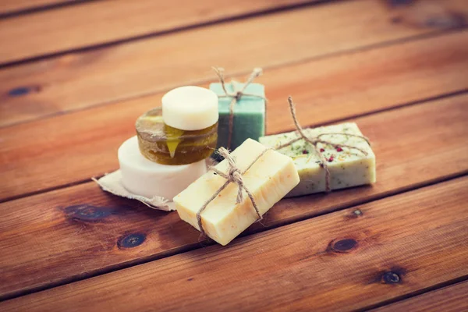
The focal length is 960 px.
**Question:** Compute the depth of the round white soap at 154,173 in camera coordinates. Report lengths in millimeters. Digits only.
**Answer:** 737

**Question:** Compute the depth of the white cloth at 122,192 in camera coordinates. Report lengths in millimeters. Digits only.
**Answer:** 766

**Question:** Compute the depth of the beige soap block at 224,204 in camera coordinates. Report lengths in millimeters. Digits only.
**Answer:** 701

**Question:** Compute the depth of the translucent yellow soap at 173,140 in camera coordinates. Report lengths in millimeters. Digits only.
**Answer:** 722

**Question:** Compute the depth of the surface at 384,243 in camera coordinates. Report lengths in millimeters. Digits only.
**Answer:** 711

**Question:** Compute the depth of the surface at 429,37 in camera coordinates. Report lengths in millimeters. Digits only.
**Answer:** 990

